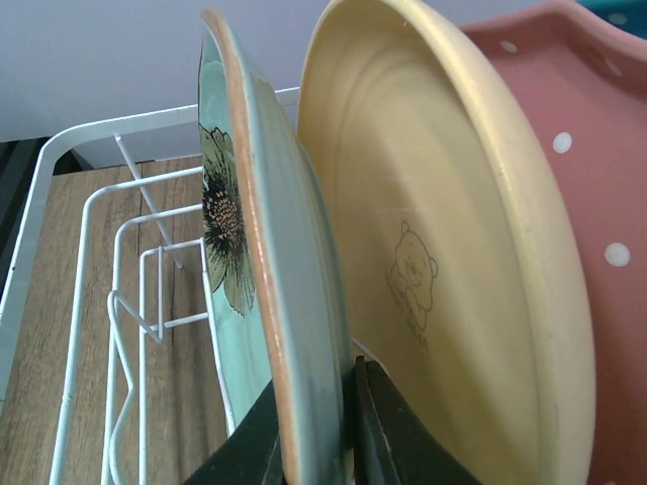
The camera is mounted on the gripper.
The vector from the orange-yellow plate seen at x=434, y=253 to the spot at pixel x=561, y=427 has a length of 7.2 cm.
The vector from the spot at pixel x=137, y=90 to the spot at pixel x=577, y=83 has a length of 38.0 cm.
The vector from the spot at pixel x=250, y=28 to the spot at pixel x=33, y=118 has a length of 23.3 cm.
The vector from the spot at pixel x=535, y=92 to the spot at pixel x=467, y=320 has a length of 8.3 cm.
